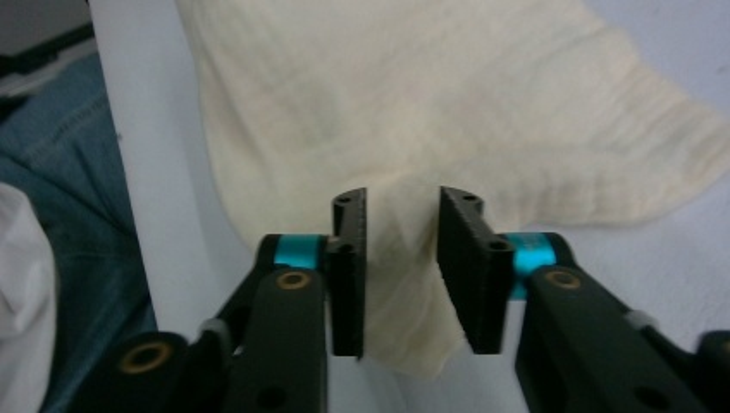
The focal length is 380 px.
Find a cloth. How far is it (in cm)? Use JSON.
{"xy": [482, 104], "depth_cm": 12.8}
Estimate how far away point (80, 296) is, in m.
0.246
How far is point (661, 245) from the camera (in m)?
0.117
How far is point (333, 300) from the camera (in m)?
0.073
